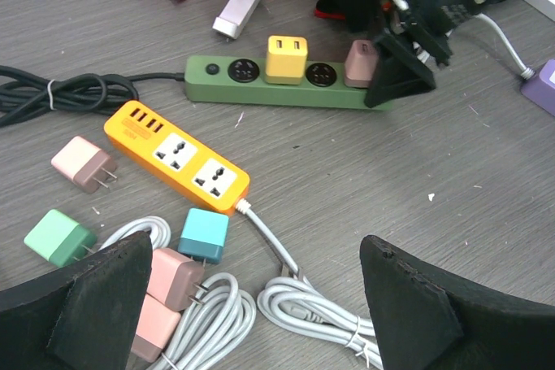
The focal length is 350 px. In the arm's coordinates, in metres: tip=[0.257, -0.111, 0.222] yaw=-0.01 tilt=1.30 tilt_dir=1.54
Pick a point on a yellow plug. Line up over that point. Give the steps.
Yellow plug: at (288, 48)
Going straight down, the gripper lands at: (237, 299)
Offset right in the picture ≈ 0.042 m
Offset up in the picture ≈ 0.242 m
Picture right, in the arm's axes = (cos(yaw), sin(yaw)) = (cos(-0.01), sin(-0.01)) = (1.000, -0.010)
Picture up, in the arm's axes = (-sin(yaw), cos(yaw)) = (0.010, 1.000)
Move = offset right × picture right + offset up × picture up = 0.042 × (1.000, -0.010) + 0.242 × (0.010, 1.000) = (0.044, 0.242) m
Goal = tip + move = (0.257, -0.111) + (0.044, 0.242) = (0.301, 0.131) m
Length of the move = √(0.044² + 0.242²) = 0.246 m
Lined up before moving (within 0.02 m)? 0.246 ≥ 0.02, so no
